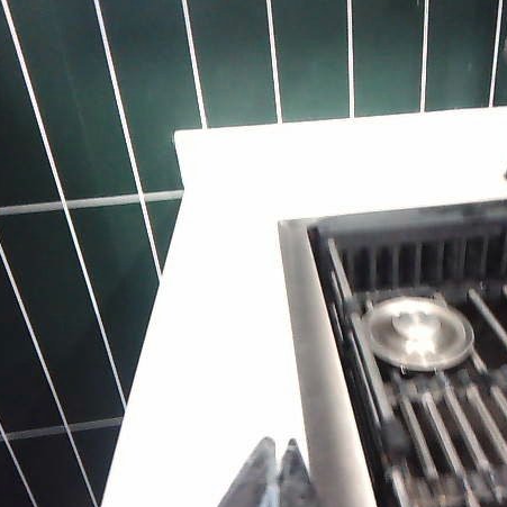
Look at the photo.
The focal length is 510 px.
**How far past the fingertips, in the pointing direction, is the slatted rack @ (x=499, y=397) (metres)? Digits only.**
0.192

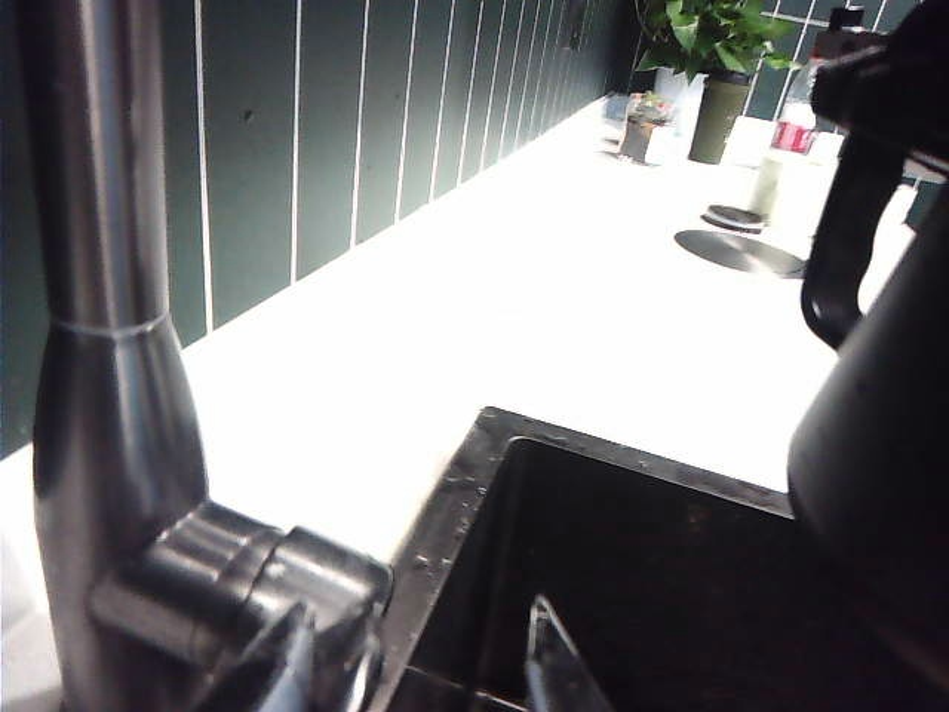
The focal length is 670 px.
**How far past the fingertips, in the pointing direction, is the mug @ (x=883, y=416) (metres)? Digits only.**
0.043

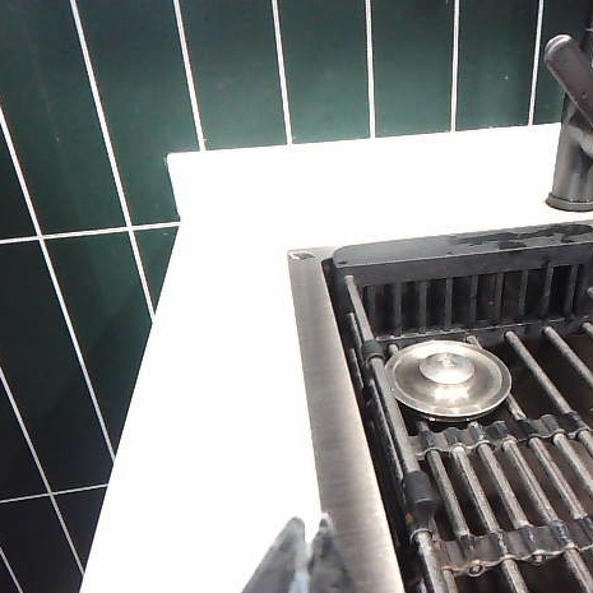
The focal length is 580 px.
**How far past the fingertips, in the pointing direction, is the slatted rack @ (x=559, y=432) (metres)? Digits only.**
0.214

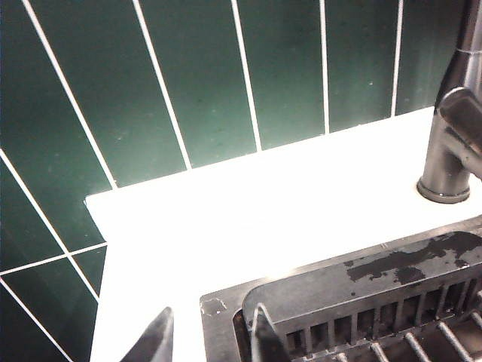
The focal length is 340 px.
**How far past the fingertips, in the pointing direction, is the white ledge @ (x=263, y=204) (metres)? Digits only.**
0.264

